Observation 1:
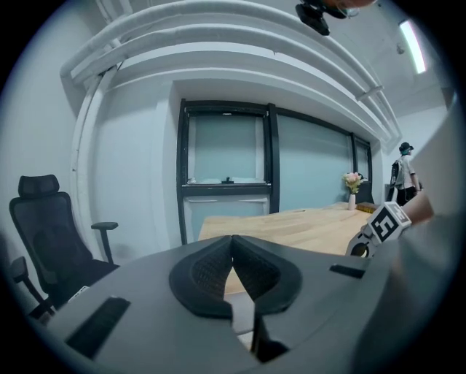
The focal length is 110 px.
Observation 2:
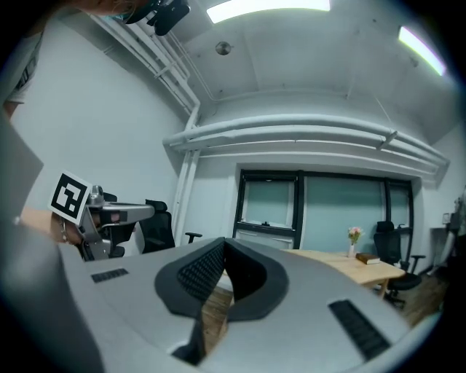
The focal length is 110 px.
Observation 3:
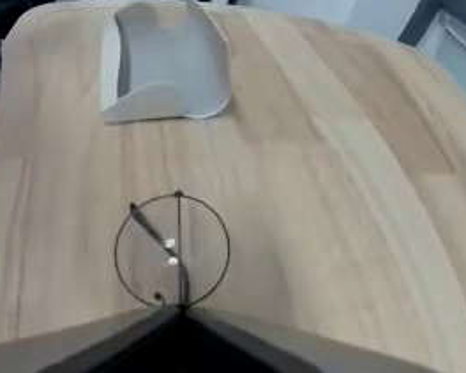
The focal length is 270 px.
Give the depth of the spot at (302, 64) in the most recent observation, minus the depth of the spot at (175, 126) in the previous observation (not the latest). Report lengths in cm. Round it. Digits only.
-143

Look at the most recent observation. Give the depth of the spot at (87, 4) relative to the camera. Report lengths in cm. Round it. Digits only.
28

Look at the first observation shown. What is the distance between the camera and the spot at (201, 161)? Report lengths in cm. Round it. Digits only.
103

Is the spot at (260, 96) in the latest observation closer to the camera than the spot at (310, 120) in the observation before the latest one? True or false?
True

